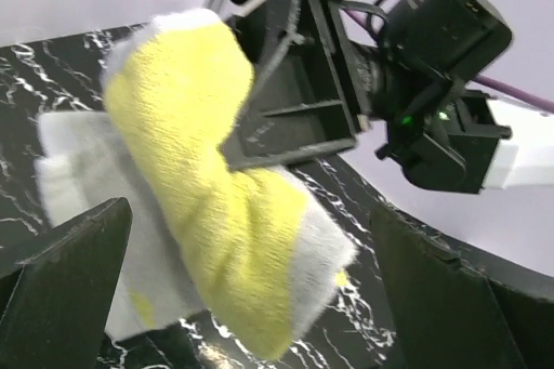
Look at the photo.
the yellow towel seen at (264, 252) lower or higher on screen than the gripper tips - lower
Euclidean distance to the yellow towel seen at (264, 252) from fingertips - 20 mm
